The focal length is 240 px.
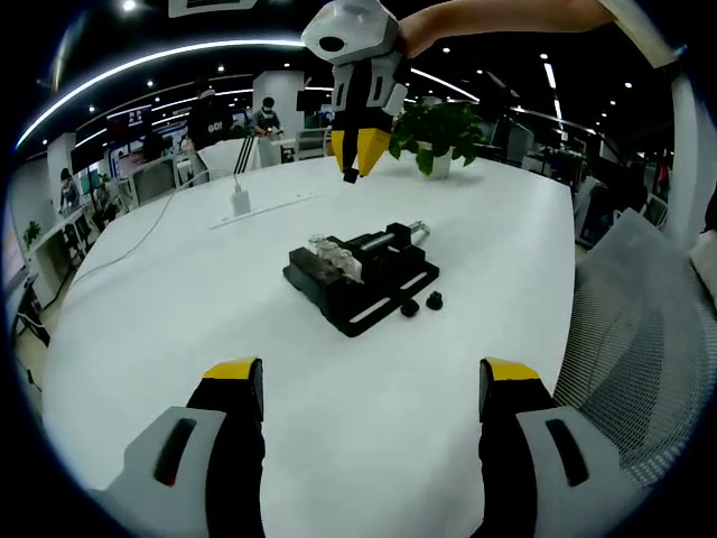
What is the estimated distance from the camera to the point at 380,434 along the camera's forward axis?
13.2 centimetres

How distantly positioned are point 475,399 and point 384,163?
1.028m

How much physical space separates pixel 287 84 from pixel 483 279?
6.246 meters

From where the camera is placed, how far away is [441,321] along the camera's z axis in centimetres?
22.6

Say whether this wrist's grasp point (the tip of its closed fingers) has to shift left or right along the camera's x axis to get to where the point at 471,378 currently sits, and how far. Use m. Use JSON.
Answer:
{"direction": "right", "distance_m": 0.083}

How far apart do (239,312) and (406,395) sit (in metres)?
0.188

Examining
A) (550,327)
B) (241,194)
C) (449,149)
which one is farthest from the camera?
(449,149)

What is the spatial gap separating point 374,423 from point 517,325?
0.180m

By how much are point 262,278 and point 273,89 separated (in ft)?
19.947

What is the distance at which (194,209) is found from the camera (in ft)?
1.741

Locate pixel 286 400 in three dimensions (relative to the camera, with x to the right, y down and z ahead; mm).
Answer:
(-62, 106, 151)

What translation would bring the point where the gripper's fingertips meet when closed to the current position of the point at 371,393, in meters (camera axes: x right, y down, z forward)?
(-0.001, 0.042, 0.045)

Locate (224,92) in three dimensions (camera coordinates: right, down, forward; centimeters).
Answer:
(-345.7, -407.9, 384.7)

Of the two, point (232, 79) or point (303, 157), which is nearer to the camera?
point (303, 157)

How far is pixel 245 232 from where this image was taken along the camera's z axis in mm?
393

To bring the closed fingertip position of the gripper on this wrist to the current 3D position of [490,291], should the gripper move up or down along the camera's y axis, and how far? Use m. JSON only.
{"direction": "up", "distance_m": 0.021}

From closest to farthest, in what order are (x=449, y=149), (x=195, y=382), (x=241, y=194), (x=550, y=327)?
1. (x=195, y=382)
2. (x=550, y=327)
3. (x=241, y=194)
4. (x=449, y=149)

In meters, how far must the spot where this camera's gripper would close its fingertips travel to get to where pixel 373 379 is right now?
0.066

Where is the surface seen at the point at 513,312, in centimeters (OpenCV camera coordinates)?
(16.8, 5.8, 23.3)

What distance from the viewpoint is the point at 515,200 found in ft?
2.108

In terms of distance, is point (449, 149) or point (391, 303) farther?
point (449, 149)

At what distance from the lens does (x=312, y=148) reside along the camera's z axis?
10.046 feet

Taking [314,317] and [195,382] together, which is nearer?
[195,382]

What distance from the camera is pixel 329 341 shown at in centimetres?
20.4

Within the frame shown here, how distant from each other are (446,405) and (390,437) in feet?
0.163

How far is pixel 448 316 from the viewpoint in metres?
0.232

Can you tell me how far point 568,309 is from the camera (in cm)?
22.7
